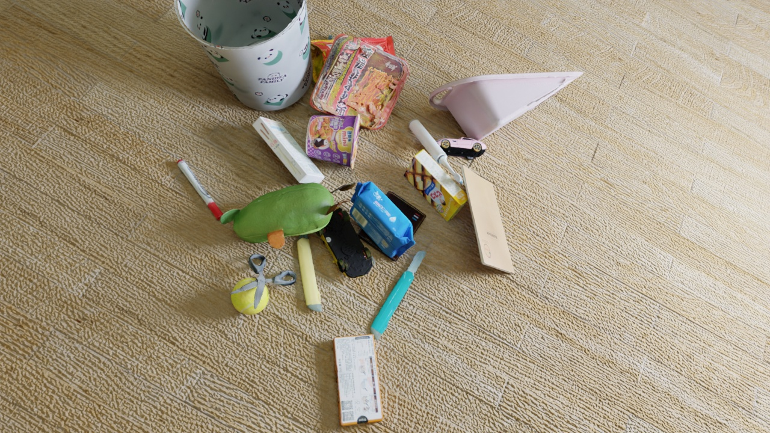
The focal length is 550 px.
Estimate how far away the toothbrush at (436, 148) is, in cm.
114.9
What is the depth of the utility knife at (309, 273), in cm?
105.0
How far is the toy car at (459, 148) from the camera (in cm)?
120.4
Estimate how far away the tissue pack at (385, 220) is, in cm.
105.9
